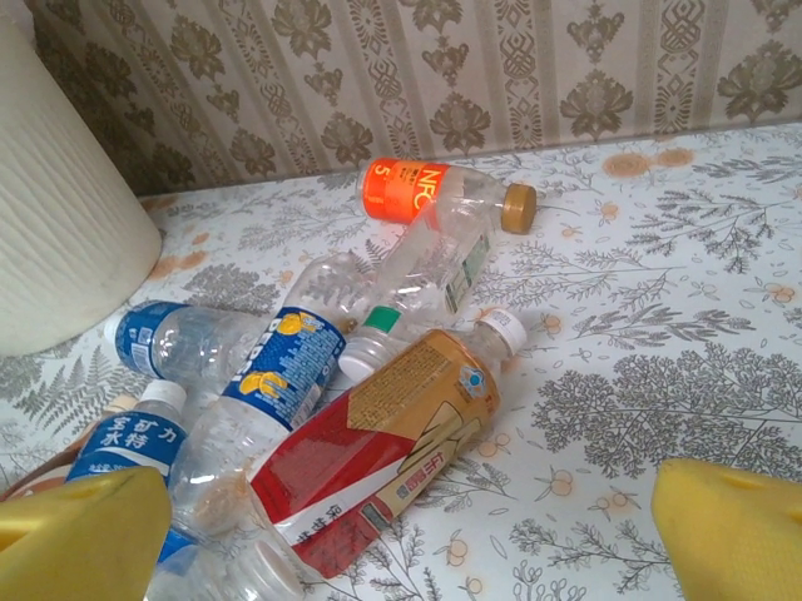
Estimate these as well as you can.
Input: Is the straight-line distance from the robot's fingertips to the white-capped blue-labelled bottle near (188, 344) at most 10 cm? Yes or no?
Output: No.
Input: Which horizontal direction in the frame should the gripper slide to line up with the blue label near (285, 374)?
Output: Left.
